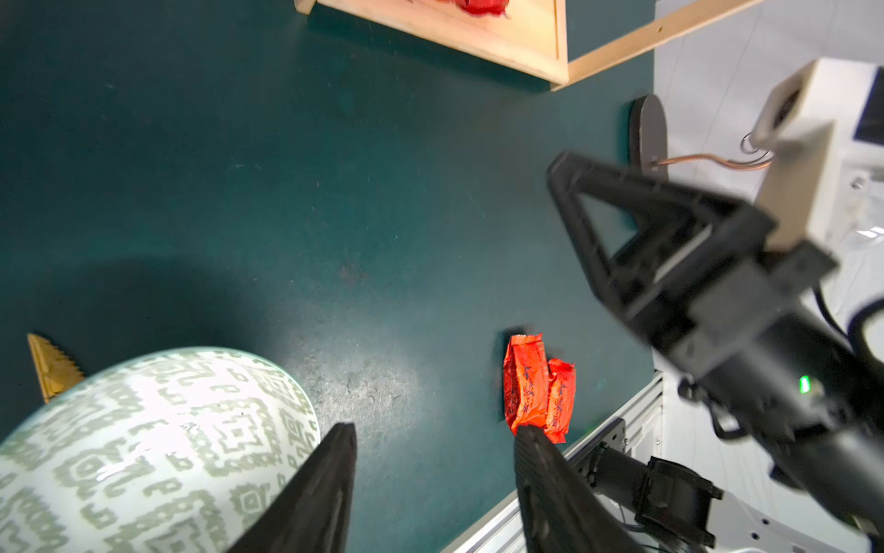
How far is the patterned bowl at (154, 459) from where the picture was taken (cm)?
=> 15.9cm
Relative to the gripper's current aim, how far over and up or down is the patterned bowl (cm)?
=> 14.5cm to the left; 6.6cm down
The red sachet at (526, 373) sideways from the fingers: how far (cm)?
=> 9.5cm to the right
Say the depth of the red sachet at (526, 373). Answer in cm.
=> 33.0cm
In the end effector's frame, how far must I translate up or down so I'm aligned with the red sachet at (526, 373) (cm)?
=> 15.5cm down
